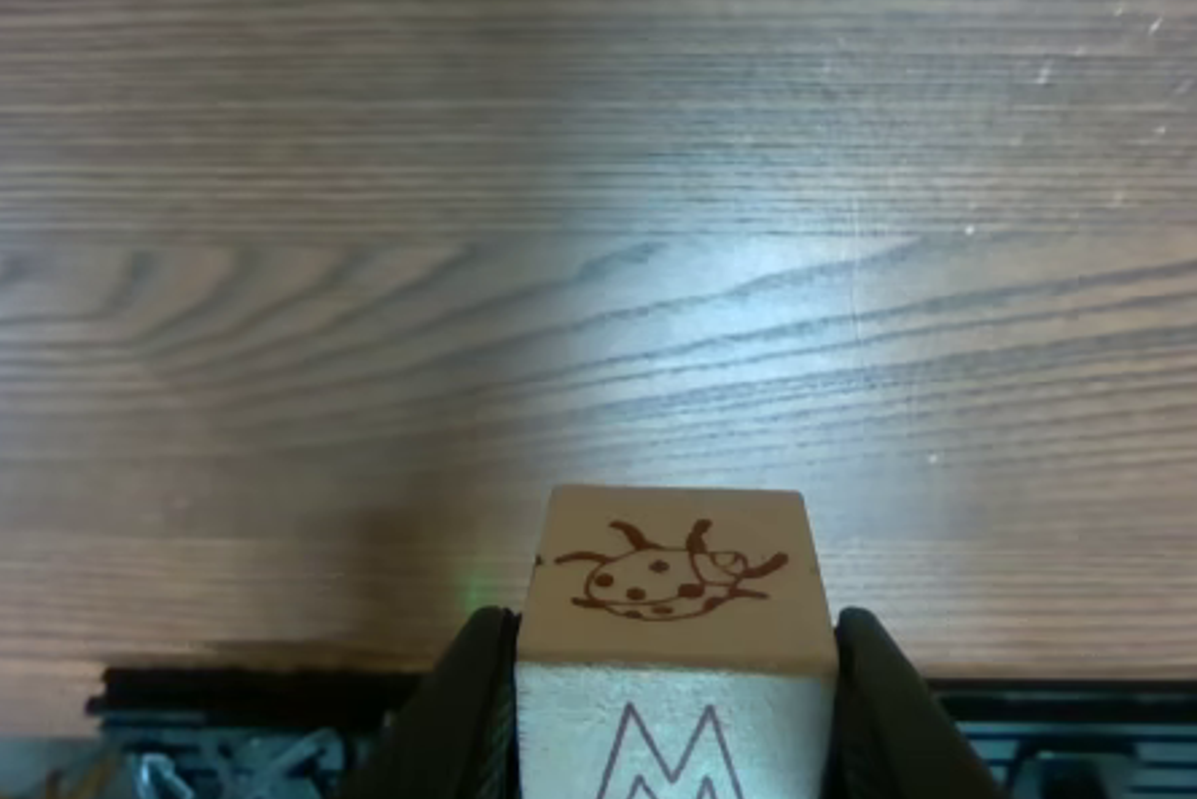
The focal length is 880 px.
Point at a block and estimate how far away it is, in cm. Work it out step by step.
Location: (676, 636)
Edge pixels: (517, 660), (835, 660)
Size in pixels = 835 - 517 = 318 px
Actual size ~ 3.0 cm
Distance = focal length * actual size / size in pixels = 880 * 3.0 / 318 = 8.3 cm
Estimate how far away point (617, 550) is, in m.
0.097
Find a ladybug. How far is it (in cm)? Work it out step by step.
Location: (663, 582)
Edge pixels: (590, 573), (784, 567)
Size in pixels = sqrt((784 - 590)**2 + (573 - 567)**2) = 194 px
Actual size ~ 2.1 cm
Distance = focal length * actual size / size in pixels = 880 * 2.1 / 194 = 9.5 cm
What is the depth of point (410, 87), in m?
0.211
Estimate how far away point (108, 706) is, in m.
0.366
